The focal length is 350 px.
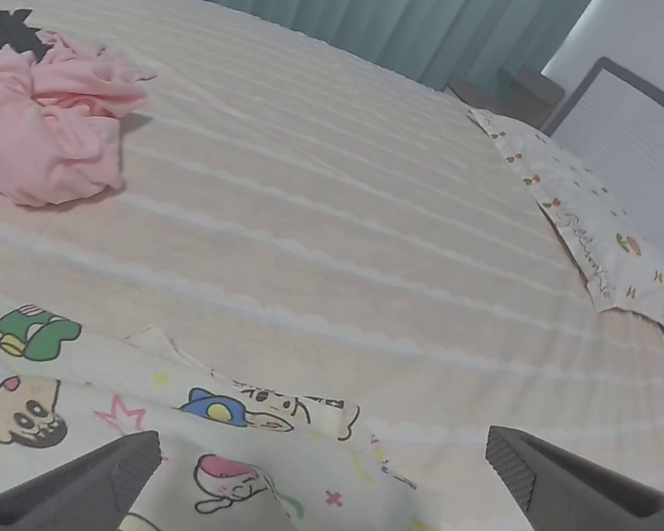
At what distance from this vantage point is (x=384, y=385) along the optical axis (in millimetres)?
268

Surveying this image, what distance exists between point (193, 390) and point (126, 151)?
0.276 meters

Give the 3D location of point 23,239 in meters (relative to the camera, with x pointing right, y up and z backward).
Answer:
(-0.237, 0.020, -0.214)

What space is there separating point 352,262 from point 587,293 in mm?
486

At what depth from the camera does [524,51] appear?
1.320 metres

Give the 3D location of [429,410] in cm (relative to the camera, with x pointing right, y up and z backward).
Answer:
(8.0, -11.8, -26.9)

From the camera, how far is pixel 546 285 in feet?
1.633

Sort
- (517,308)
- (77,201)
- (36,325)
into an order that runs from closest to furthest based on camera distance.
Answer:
(36,325), (77,201), (517,308)

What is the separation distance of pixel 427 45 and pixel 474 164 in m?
0.912

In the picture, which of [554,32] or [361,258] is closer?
[361,258]

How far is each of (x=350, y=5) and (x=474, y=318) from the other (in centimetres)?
133.6

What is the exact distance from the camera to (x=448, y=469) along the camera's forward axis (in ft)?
0.784

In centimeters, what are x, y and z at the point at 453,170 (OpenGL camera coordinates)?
(23.2, 18.1, -64.1)

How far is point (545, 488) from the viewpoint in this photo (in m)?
0.064

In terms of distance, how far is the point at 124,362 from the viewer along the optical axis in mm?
167

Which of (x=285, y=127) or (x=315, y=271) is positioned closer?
(x=315, y=271)

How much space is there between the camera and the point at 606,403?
374mm

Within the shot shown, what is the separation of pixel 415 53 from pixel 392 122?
902mm

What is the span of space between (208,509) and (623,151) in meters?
1.343

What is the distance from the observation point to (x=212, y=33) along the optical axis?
68.2cm

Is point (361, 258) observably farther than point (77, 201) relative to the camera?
Yes

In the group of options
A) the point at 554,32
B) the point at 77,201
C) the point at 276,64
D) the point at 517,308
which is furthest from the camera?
the point at 554,32

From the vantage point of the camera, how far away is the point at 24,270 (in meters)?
0.200
